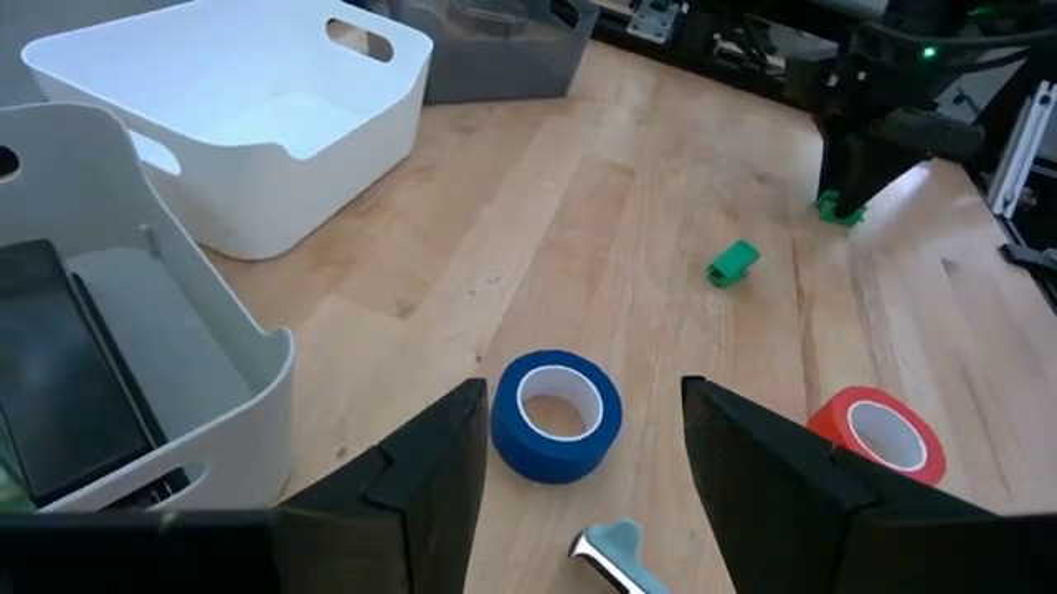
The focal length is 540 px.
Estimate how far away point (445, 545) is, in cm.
7.5
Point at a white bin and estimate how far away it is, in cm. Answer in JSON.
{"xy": [270, 116], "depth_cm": 40.0}
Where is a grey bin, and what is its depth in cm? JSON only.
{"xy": [507, 48], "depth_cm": 46.1}
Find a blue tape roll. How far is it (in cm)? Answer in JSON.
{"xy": [552, 459], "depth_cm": 23.2}
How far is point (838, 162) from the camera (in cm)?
47.1
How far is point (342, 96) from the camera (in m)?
0.420
